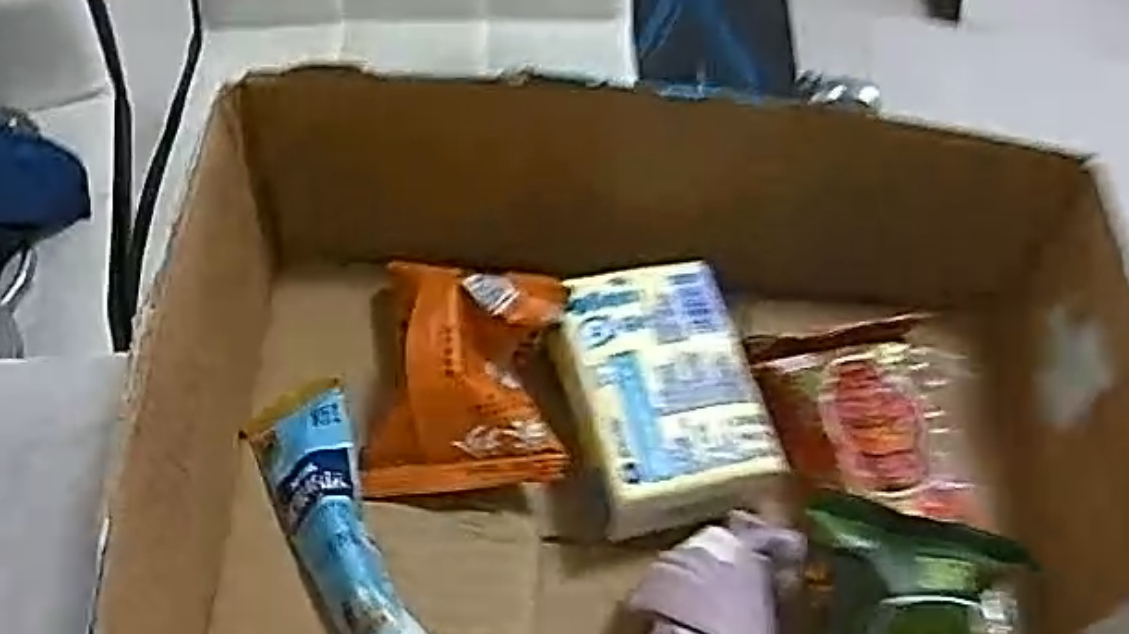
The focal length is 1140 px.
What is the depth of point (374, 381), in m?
0.454
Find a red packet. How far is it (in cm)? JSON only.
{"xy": [876, 418], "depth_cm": 41.6}
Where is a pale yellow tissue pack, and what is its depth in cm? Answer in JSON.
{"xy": [664, 400], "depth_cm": 40.2}
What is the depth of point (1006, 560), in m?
0.367
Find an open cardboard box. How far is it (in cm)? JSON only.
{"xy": [174, 390], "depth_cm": 36.3}
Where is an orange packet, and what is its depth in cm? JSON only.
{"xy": [470, 381], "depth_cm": 40.0}
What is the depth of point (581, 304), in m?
0.422
